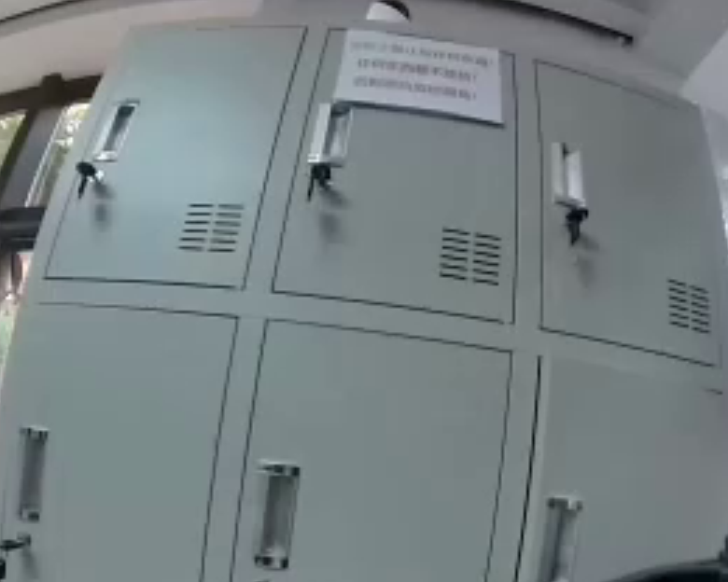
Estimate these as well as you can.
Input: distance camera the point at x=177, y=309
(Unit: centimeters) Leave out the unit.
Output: 44.4
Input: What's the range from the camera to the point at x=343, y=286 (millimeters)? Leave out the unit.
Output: 459
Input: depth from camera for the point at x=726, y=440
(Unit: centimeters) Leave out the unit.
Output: 40.5
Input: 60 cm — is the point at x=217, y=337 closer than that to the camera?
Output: yes
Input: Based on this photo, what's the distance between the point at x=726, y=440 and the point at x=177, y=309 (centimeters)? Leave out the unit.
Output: 66.1
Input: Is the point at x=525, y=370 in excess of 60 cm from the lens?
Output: no
